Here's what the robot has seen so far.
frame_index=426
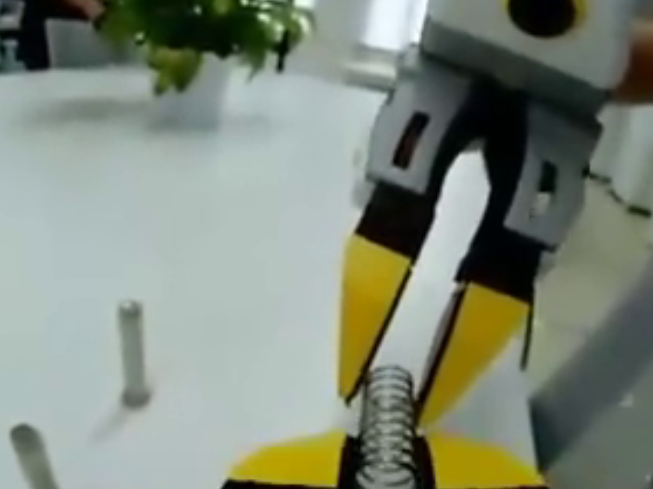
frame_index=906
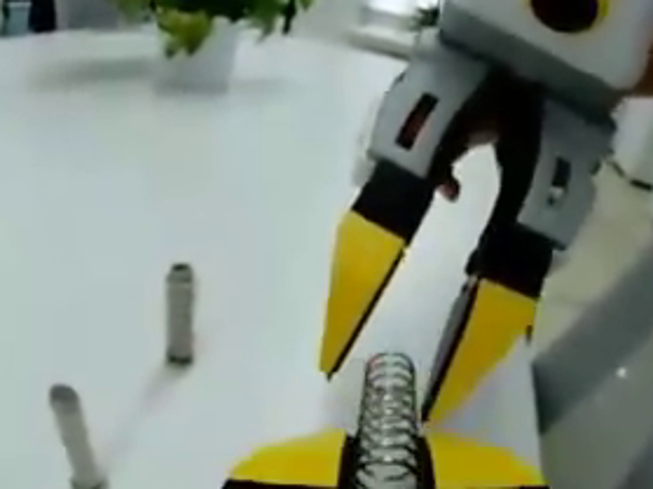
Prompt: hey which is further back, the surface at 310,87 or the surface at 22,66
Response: The surface at 310,87, by depth.

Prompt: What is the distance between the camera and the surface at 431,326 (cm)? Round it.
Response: 32 centimetres from the camera.

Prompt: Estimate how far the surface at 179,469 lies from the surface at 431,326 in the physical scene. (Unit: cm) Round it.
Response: I get 19 centimetres.

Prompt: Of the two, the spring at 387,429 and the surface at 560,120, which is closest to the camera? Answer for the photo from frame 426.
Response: The spring at 387,429 is closer.

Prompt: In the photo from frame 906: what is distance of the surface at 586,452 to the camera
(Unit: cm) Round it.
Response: About 27 centimetres.

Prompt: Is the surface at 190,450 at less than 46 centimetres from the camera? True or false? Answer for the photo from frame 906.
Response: true

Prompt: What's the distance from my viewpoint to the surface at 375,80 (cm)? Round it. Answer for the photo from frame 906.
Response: Estimated at 120 centimetres.

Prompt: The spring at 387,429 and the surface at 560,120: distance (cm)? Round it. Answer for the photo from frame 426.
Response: roughly 13 centimetres

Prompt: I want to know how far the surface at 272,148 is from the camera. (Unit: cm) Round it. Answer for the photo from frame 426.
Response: The depth is 76 centimetres.

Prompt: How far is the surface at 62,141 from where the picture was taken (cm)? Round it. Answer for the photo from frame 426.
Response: Maybe 61 centimetres.

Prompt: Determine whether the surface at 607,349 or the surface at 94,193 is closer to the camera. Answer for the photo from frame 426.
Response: That's the surface at 607,349.

